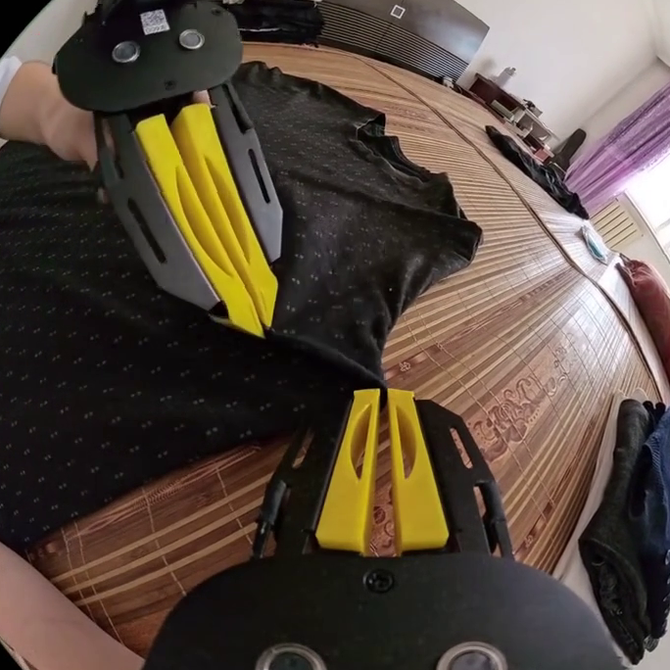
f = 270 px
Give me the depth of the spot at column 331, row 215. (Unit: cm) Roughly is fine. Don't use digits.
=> thirty centimetres
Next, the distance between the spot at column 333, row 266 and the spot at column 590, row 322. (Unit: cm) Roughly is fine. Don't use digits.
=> forty-nine centimetres
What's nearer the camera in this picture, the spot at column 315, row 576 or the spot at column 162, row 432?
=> the spot at column 315, row 576
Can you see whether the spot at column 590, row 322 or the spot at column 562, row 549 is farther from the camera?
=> the spot at column 590, row 322
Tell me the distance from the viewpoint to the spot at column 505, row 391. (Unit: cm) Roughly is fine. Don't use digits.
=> twenty-four centimetres
